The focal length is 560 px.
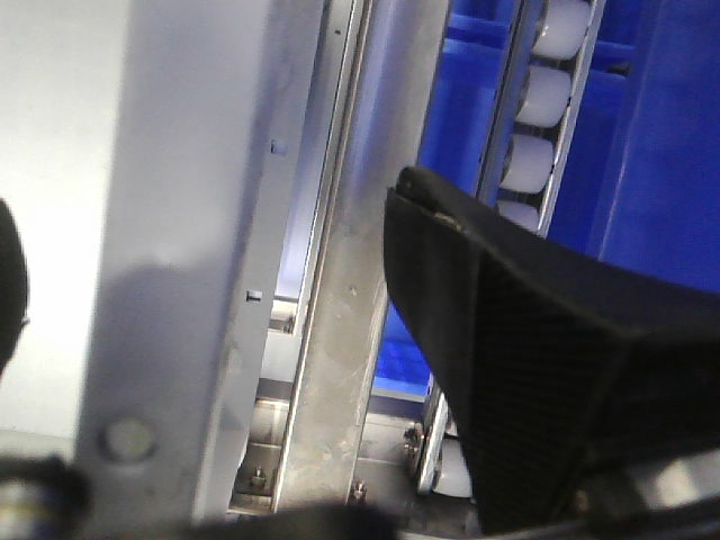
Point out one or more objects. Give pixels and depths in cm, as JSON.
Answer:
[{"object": "wall", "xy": [191, 224], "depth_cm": 7.2}, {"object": "metal shelf rail", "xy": [348, 339], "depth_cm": 24.9}]

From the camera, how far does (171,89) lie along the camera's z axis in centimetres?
7.2

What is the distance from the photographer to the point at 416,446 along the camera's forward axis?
301 mm

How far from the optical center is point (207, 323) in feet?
0.238

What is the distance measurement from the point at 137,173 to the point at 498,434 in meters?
0.064

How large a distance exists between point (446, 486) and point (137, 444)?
0.835 feet

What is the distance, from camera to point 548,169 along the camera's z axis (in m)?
0.273

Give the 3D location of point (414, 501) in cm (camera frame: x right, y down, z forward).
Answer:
(3.0, 13.1, 29.2)

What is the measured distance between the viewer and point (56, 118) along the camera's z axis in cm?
25.3

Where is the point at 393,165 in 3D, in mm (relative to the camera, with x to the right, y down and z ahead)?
(15, -36, 236)

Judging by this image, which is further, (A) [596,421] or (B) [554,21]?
(B) [554,21]

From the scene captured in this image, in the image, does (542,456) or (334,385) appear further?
(334,385)

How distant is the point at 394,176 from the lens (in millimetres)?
236

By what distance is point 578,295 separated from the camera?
0.069 meters

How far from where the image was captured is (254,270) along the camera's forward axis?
269mm

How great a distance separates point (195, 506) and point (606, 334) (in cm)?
5.3

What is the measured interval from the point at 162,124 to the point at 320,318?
0.179 metres
